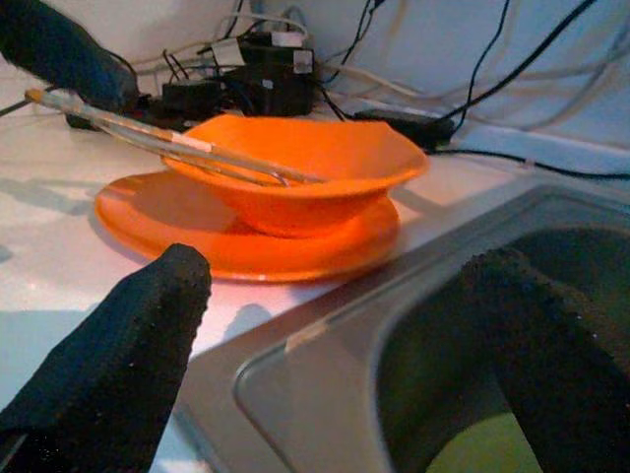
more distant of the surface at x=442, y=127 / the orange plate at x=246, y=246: the surface at x=442, y=127
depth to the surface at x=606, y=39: 37.7 cm
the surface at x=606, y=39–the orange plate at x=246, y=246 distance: 39.1 cm
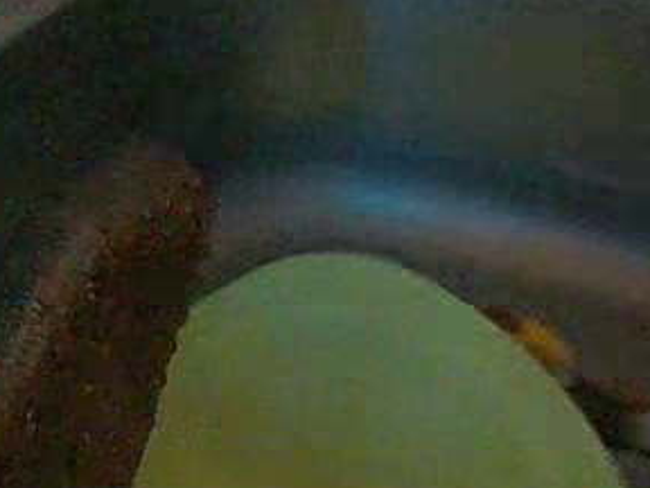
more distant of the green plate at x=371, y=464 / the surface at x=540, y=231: the surface at x=540, y=231
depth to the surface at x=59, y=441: 7.3 cm
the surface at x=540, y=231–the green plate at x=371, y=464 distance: 17.1 cm
